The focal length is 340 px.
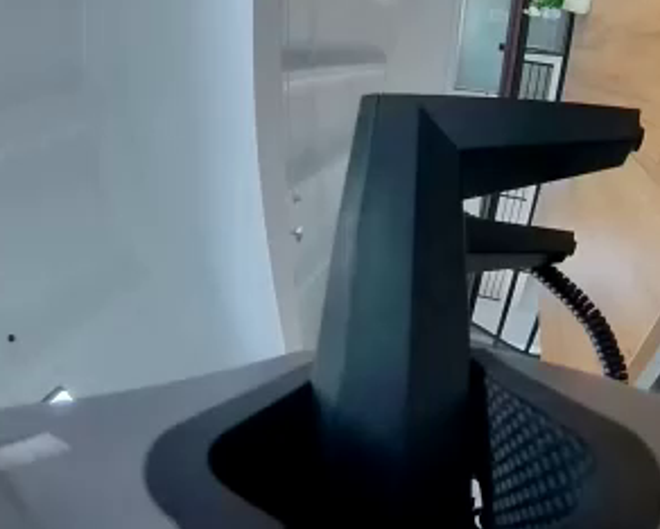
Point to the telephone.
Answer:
(412, 265)

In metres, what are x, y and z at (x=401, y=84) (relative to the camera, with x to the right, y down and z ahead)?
(1.261, -3.368, 5.711)

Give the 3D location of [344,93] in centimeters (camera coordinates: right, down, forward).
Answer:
(15.8, -266.3, 493.3)

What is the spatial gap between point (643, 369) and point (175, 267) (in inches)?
111.03

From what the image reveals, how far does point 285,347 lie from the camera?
2711mm

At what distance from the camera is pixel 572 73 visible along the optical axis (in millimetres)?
744

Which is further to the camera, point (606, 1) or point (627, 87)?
point (606, 1)

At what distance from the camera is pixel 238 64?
1.541 metres

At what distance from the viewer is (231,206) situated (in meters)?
2.103

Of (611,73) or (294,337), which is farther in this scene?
(294,337)

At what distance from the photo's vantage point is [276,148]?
1.885 m

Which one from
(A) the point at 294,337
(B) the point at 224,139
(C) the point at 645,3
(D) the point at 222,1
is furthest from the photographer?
(A) the point at 294,337

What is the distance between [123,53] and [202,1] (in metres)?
0.723

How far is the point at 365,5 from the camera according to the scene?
4.463 m

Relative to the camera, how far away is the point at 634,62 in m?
0.345

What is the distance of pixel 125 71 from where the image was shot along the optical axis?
186.3 centimetres

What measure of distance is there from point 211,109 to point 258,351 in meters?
1.916

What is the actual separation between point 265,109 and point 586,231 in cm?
161.2
